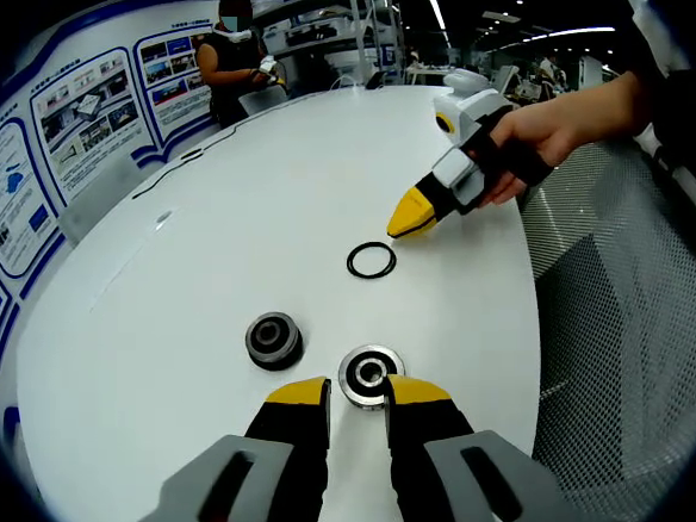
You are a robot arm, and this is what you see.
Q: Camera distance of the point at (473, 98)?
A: about 18 cm
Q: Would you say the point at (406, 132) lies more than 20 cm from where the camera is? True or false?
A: true
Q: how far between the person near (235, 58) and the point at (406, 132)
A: about 130 cm
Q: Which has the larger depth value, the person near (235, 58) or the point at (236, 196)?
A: the person near (235, 58)
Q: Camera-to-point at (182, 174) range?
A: about 62 cm
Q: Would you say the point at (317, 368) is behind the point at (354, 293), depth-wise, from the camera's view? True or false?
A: false
